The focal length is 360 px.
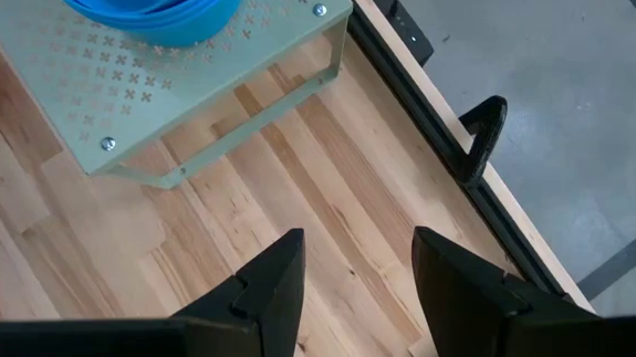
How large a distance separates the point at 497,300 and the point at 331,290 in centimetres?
32.0

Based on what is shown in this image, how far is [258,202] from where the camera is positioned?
0.375m

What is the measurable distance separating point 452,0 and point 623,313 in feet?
4.110

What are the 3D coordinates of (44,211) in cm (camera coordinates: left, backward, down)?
(27.9, -36.9, 3.4)

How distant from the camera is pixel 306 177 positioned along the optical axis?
1.243ft

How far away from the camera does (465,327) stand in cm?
7.2

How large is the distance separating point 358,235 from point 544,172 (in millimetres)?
1148

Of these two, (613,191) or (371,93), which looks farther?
(613,191)

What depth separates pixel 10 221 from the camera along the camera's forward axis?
0.367 m

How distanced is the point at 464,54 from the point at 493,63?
0.114 metres

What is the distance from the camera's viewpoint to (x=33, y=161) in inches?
14.73

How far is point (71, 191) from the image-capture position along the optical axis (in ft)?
1.220

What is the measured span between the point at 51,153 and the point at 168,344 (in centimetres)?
43.2

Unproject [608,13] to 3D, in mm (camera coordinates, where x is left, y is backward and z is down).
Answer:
(-1092, -1302, -618)

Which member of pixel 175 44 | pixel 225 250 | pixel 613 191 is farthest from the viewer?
pixel 613 191

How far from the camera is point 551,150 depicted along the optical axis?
124.2 cm

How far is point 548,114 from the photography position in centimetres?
125.6

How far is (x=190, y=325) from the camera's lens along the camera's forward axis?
0.036m

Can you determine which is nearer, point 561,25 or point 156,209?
point 156,209

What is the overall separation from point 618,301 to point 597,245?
0.198 meters

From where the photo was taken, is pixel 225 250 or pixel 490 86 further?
pixel 490 86

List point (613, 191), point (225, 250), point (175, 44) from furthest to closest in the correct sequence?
point (613, 191) → point (225, 250) → point (175, 44)

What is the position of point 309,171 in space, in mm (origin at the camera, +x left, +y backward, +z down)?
(9, -379, -7)
